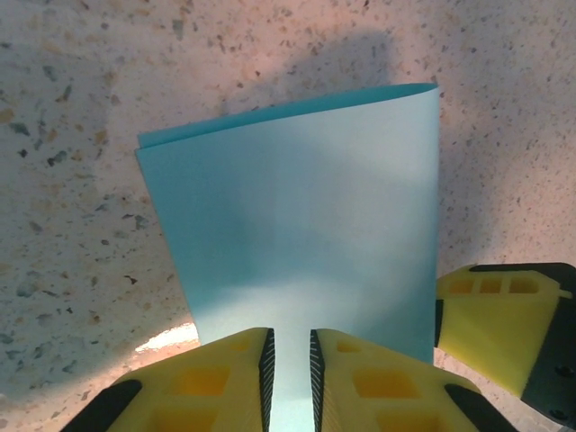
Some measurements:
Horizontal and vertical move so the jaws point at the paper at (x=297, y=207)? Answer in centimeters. right by 0.1, then up by 2.7
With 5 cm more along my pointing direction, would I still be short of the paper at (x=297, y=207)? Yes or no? No.
